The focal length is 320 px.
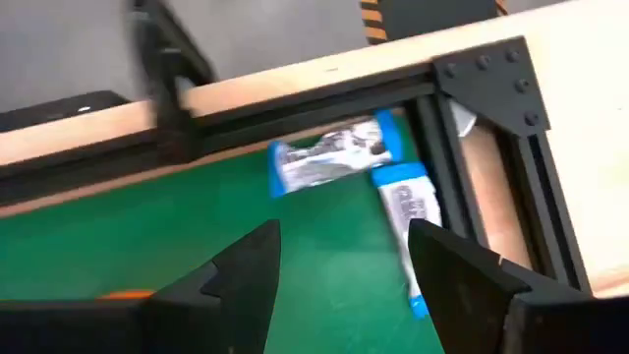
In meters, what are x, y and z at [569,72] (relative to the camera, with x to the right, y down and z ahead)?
(0.170, -0.072, 0.217)

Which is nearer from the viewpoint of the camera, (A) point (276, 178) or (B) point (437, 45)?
(A) point (276, 178)

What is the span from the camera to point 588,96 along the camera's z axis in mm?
218

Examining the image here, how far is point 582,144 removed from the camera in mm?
215

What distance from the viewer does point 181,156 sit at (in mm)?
178

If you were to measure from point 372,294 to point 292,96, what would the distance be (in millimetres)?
135

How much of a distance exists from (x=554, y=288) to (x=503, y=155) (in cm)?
17.8

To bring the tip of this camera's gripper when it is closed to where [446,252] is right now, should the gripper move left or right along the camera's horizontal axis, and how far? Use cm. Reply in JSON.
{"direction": "right", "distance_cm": 2.1}

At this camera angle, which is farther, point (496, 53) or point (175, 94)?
point (496, 53)

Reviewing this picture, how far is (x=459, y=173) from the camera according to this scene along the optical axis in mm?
198

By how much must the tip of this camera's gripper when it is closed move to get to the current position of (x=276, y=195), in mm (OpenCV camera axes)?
(-36, -8, 79)

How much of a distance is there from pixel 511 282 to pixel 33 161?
239 mm

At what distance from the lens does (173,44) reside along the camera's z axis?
7.01 inches

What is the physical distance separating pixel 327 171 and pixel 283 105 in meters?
0.048

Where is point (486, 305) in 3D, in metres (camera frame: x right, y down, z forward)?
(0.035, 0.027, 0.066)

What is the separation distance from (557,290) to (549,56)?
0.713 feet

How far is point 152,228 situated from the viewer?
198 mm

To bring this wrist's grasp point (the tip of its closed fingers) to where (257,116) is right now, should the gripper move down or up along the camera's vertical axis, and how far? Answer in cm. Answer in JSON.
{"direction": "up", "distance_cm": 5.5}

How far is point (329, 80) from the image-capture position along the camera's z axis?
0.671 ft

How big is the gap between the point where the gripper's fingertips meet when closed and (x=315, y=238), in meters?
0.099

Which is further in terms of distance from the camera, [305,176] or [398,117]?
[398,117]

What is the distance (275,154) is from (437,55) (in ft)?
0.408

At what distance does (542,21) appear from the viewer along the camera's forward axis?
219 millimetres

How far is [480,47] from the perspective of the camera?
0.671ft

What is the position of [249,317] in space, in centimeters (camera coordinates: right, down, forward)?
(-1.6, 3.1, 7.2)
